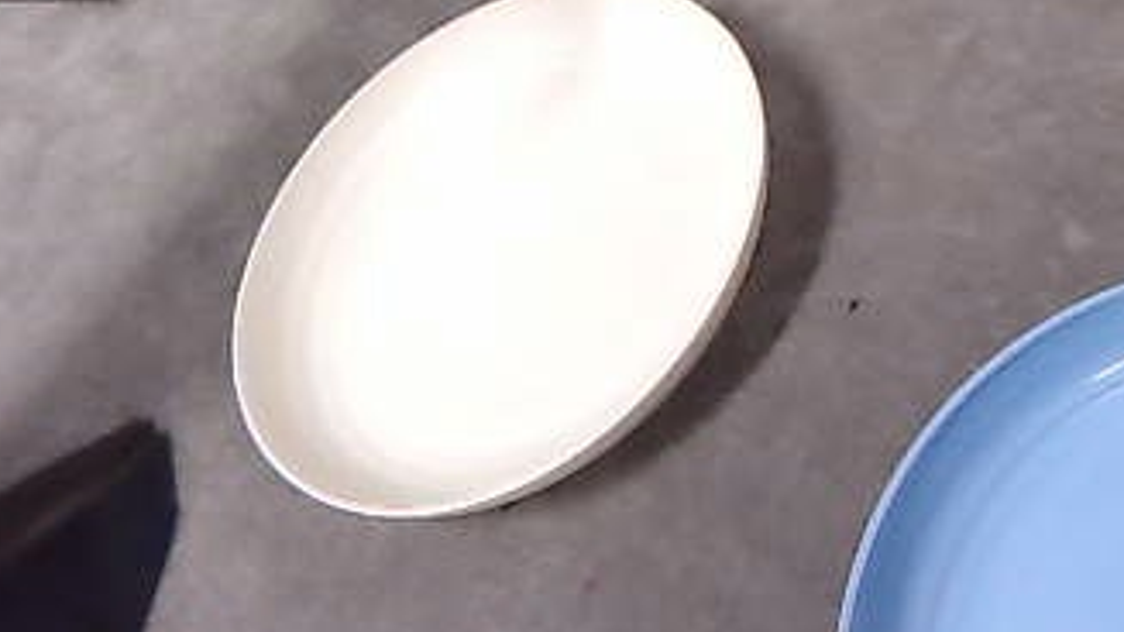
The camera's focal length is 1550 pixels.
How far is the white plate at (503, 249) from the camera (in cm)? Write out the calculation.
True size ~ 19.8 cm
Edges: (281, 476), (728, 29)
Size in pixels = sqrt((728 - 281)**2 + (476 - 29)**2) = 632 px
Distance = focal length * true size / size in pixels = 1550 * 19.8 / 632 = 48.6 cm
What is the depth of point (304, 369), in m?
0.520
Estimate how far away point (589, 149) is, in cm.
53.6
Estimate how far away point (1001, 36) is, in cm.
48.8
